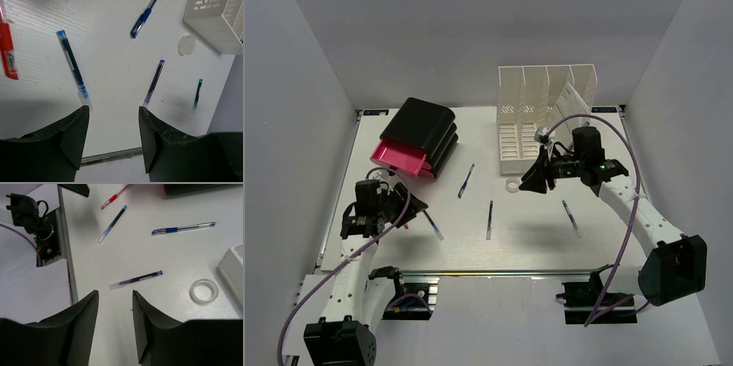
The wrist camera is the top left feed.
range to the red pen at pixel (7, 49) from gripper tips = 14 centimetres
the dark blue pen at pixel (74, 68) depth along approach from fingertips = 9 centimetres
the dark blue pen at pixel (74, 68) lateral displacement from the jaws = Left 6 centimetres
